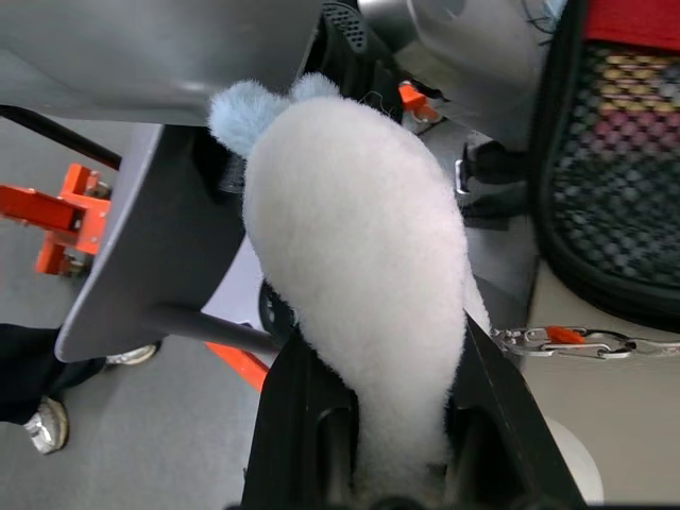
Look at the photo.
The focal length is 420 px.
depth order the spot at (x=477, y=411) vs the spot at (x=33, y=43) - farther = spot at (x=33, y=43)
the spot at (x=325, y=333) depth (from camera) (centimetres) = 6.7
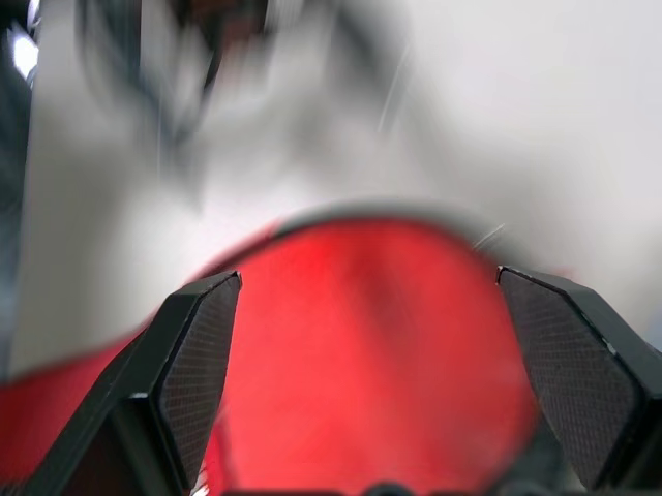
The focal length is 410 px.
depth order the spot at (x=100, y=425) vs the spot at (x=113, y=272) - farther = spot at (x=113, y=272)
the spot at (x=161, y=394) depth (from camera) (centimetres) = 6.0
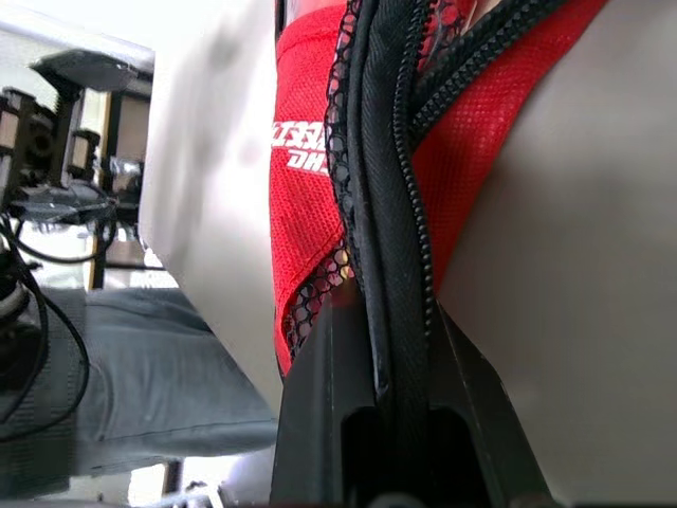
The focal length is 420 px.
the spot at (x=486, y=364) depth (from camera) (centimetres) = 6.8
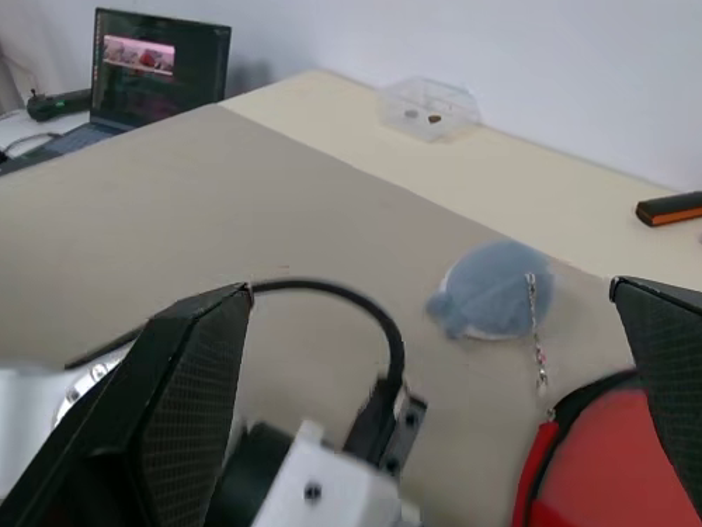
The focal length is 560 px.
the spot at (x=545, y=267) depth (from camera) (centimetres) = 47.0
